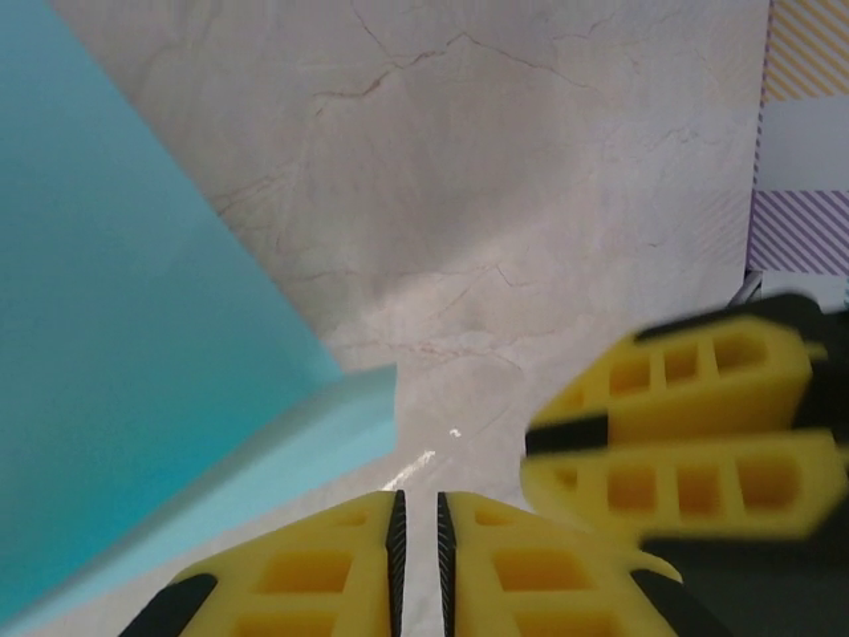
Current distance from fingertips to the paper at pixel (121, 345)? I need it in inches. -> 3.1 inches.
